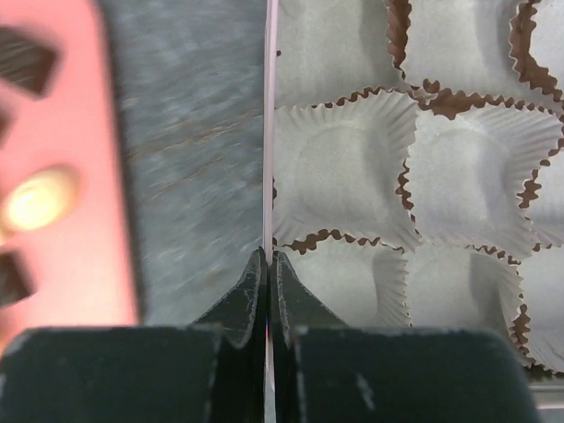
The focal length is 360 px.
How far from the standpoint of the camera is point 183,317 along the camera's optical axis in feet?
0.711

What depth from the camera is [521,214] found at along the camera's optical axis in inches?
7.33

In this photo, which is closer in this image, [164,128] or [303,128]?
[303,128]

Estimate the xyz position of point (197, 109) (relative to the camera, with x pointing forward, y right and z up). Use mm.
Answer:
(202, -48, 57)

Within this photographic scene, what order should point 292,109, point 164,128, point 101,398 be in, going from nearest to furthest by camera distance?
point 101,398 < point 292,109 < point 164,128

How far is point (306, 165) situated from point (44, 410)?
0.159 metres

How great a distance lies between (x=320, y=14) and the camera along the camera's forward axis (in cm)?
18.4

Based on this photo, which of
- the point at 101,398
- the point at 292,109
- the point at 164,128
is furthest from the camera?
the point at 164,128

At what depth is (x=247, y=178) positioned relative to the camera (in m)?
0.212

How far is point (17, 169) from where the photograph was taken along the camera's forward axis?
189 mm

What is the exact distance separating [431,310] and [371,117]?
10.8 centimetres

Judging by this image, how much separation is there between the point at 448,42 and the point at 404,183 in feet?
0.256

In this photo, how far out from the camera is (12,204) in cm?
17.8

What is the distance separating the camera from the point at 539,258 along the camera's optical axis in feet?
0.637

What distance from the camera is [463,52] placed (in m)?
0.187

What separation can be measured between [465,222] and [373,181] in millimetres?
54

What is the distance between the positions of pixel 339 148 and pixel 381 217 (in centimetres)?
4.1

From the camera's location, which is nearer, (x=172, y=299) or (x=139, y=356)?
(x=139, y=356)

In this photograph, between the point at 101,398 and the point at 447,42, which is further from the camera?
the point at 447,42

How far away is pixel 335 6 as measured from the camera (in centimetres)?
18.4

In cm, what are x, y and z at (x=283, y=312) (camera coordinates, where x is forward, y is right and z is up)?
(8.5, 0.0, -2.4)

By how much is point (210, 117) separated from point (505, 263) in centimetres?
17.9

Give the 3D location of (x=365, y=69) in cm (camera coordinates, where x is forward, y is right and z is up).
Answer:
(18.7, 4.3, 7.4)
